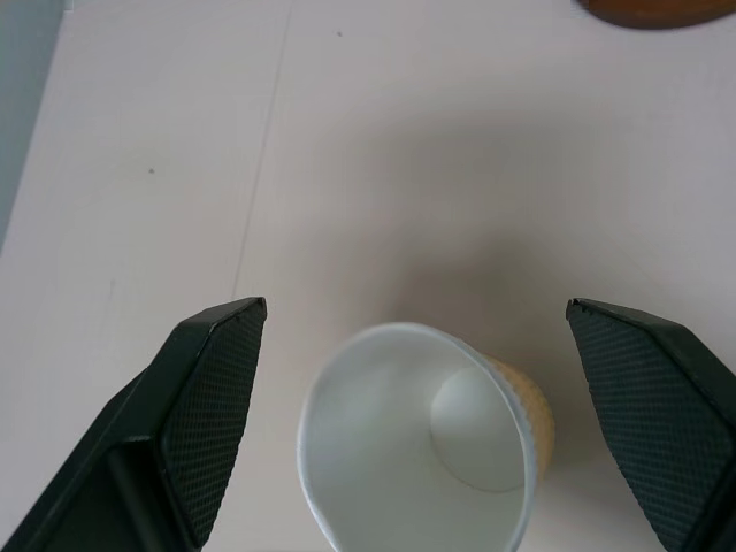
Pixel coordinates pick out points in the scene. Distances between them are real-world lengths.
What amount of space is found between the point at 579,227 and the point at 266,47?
249 mm

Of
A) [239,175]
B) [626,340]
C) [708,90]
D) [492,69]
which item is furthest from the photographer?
[239,175]

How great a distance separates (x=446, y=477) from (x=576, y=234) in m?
0.12

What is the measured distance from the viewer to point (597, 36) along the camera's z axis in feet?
0.65

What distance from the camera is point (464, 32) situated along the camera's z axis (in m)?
0.23

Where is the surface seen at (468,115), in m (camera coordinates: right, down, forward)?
(0.050, -0.081, 0.225)

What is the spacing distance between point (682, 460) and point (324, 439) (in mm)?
113

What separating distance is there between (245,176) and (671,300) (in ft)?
0.83

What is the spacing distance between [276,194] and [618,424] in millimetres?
250

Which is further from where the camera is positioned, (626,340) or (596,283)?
(596,283)

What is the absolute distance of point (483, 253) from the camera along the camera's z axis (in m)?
0.21

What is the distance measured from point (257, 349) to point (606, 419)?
7.1cm

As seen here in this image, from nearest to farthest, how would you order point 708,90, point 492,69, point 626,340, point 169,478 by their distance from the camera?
1. point 169,478
2. point 626,340
3. point 708,90
4. point 492,69

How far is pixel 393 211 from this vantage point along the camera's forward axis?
0.24m

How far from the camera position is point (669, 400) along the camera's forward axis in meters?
0.07

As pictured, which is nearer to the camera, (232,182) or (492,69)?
(492,69)

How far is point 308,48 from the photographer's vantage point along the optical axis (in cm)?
29.6

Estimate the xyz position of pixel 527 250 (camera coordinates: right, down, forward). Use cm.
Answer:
(7.1, -1.2, 20.3)

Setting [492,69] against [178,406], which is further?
[492,69]

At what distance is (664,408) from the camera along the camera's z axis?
0.229ft

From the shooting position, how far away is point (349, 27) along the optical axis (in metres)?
0.28

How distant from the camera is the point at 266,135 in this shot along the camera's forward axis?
0.31 meters

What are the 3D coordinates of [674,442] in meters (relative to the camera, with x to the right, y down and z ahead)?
(0.047, 0.025, 0.068)
